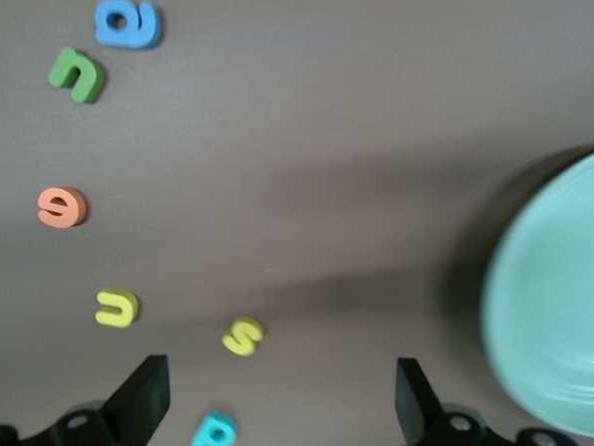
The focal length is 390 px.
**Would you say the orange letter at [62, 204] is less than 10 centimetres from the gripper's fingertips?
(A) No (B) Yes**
(A) No

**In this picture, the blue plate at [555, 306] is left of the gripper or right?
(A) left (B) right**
(B) right

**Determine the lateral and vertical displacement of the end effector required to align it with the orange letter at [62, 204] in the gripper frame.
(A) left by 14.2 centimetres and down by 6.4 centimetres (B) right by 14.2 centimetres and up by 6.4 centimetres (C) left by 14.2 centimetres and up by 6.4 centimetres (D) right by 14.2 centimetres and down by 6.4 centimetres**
(C) left by 14.2 centimetres and up by 6.4 centimetres

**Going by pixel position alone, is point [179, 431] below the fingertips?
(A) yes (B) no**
(A) yes

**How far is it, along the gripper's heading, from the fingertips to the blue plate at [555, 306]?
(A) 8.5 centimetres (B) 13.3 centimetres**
(A) 8.5 centimetres

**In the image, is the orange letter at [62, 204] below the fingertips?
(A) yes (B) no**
(B) no

